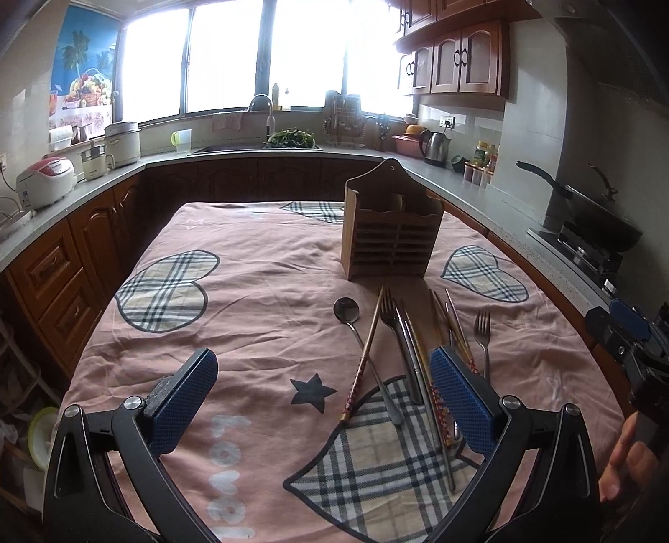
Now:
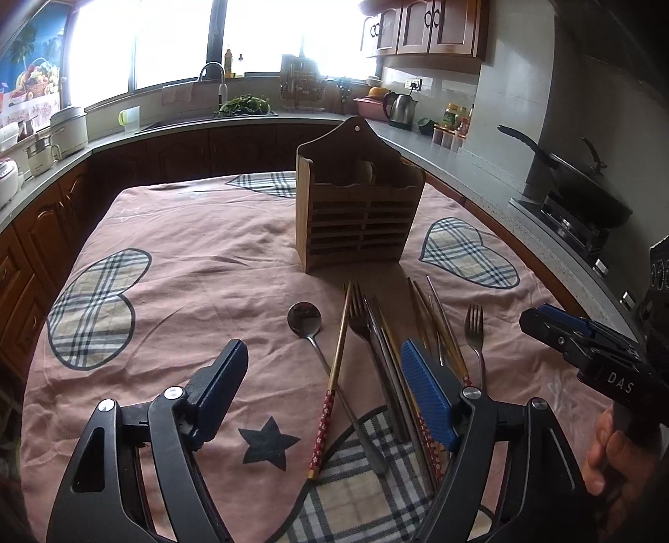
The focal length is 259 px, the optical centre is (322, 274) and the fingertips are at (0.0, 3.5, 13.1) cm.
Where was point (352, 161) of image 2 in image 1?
[387, 194]
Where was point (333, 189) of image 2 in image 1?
[372, 214]
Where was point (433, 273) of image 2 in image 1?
[451, 287]
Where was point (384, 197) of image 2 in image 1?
[412, 222]
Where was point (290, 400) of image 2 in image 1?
[331, 363]
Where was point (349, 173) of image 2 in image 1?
[385, 203]
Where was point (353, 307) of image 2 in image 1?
[384, 306]
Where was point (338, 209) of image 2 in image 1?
[376, 230]
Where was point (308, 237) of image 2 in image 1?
[352, 251]
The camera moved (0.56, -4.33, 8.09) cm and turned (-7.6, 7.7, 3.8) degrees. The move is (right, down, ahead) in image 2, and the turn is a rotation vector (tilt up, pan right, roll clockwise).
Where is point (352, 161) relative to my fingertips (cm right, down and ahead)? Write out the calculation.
Same point in image 1: (387, 194)
Lens distortion: small
With the camera's turn undone = (387, 194) rotated by (7.6, -7.7, -3.8) degrees = (347, 154)
Shift in y = 154 − 161 = -7 px, too small to triangulate
Estimated depth ≈ 29.8 cm
Right of the camera ≈ 3.7 cm
Down from the camera ≈ -13.9 cm
Offset = (right, down, depth) − fingertips = (3.7, -13.9, 29.8) − (0.0, 3.5, 13.1) = (3.7, -17.4, 16.7) cm
Is that point where the fingertips would close? no
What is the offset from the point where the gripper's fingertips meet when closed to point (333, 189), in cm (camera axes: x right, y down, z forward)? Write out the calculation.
Same point in image 1: (372, 214)
Lens distortion: small
With the camera's turn undone = (372, 214) rotated by (7.6, -7.7, -3.8) degrees = (333, 176)
Shift in y = 176 − 189 = -13 px
Pixels from centre = 176 − 274 = -98 px
Depth = (focal length × move down − pixels from centre × move ahead) / shift = (259 × (-4.33) − (-98) × 8.09) / (-13) = (-1121.47 − (-792.82)) / (-13) = -328.65 / (-13) = 25.3 cm
Right of the camera ≈ 1.1 cm
Down from the camera ≈ -8.5 cm
Offset = (right, down, depth) − fingertips = (1.1, -8.5, 25.3) − (0.0, 3.5, 13.1) = (1.1, -12.0, 12.2) cm
Is that point where the fingertips would close? no
